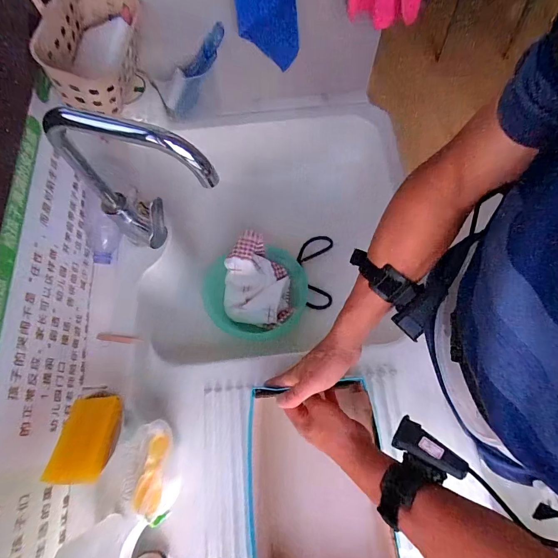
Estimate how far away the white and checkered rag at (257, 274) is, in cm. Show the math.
Endpoints: (256, 232), (256, 326)
Actual size ≈ 20.7 cm
Size in the image = 326 − 232 = 94 px
Focal length ≈ 330 px
Depth = focal length × actual size / size in the image = 330 × 20.7 / 94 = 72.7 cm
